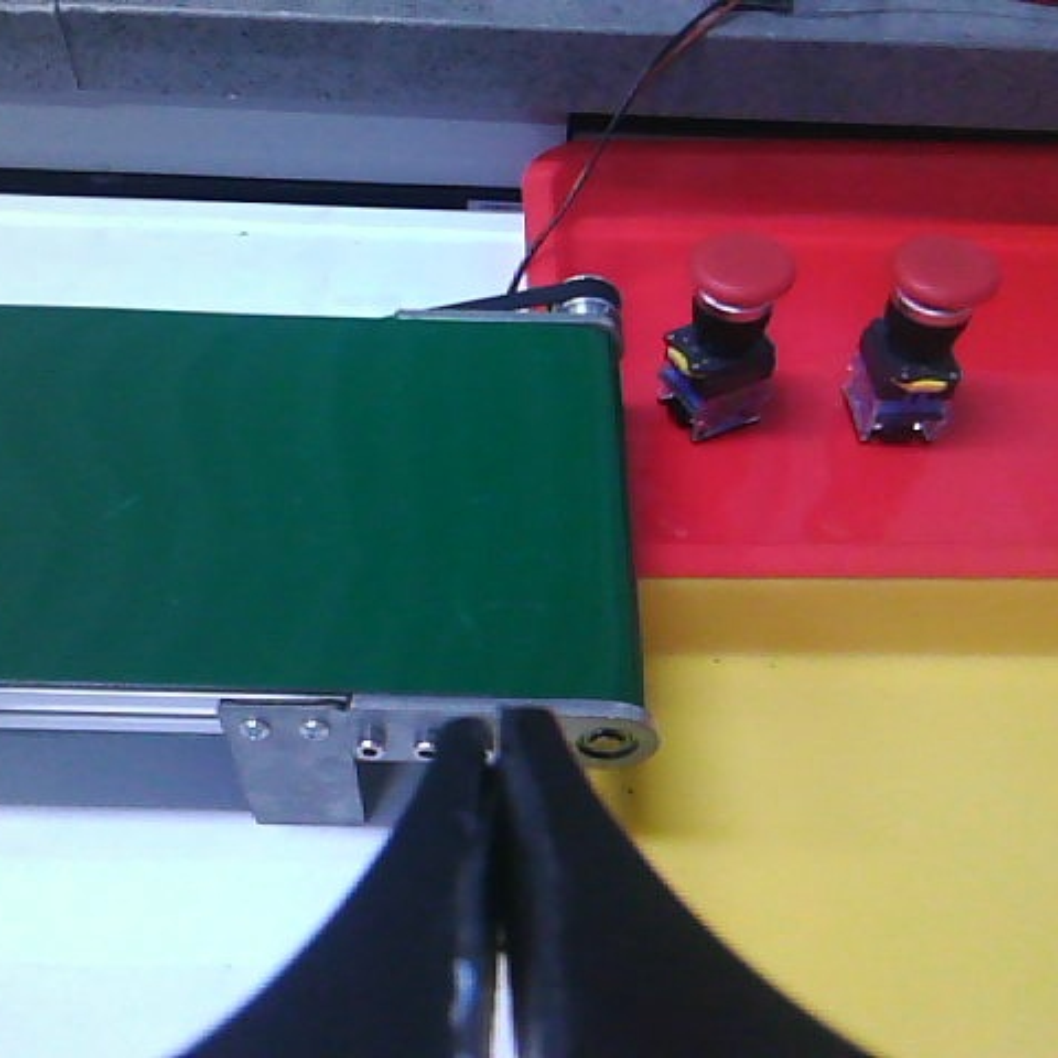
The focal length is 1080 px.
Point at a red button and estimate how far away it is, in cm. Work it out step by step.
Position in the image: (743, 270)
Edge pixels: (693, 271), (794, 271)
Size in the image = 794 − 693 = 101 px
True size ≈ 3.5 cm
Depth = focal length × true size ÷ size in the image = 1080 × 3.5 ÷ 101 = 37.4 cm
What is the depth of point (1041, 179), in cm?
51.0
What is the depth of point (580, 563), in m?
0.308
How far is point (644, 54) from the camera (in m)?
0.463
